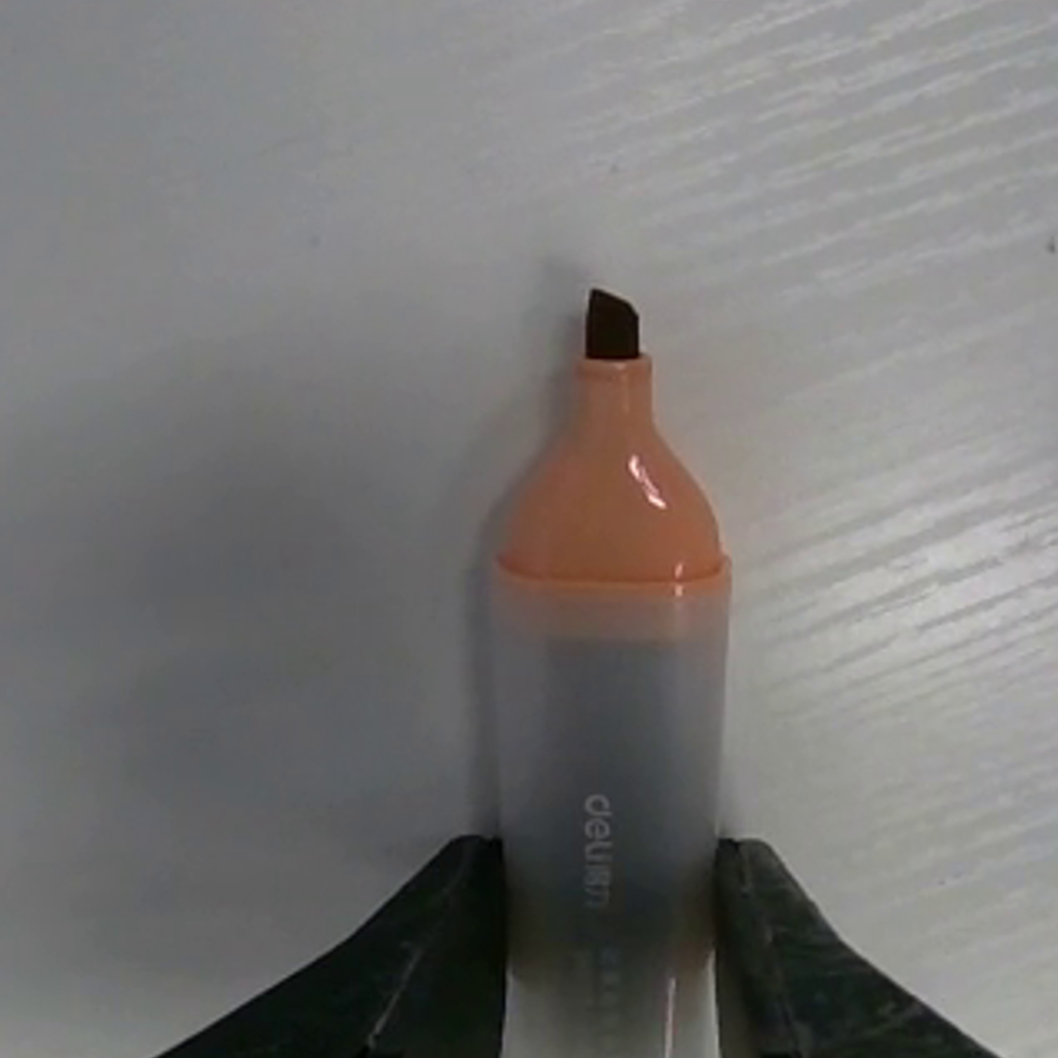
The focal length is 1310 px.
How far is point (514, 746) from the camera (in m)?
0.134
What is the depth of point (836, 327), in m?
0.123
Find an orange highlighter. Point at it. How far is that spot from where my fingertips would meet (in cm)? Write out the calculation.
Where the fingertips would meet: at (609, 863), depth: about 14.9 cm
Orange highlighter: at (610, 567), depth: about 12.3 cm
Ahead = object depth - fingertip depth = 12.3 - 14.9 = -2.6 cm
Right of the fingertips: about 0.1 cm
Down from the fingertips: about -3.1 cm
Straight-line distance = sqrt(ahead^2 + right^2 + down^2) = sqrt((-2.6)^2 + 0.1^2 + (-3.1)^2) = 4.0 cm
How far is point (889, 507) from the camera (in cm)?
13.1
